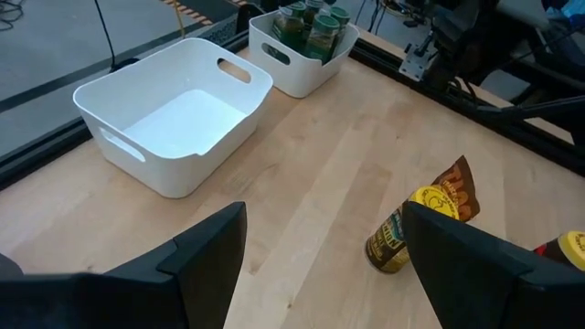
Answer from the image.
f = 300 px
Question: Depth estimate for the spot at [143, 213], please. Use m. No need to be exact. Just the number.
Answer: 0.31

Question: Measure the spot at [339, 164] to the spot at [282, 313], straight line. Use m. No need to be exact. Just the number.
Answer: 0.22

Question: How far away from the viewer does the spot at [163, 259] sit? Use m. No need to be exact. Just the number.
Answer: 0.06

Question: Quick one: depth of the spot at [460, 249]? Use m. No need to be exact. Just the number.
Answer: 0.07

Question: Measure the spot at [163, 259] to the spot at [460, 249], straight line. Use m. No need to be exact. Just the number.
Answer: 0.07

